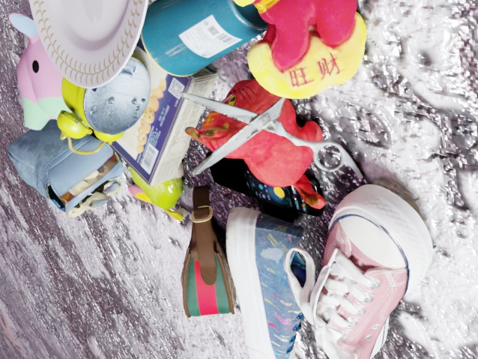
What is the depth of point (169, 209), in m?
0.92
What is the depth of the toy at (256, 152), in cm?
61.2
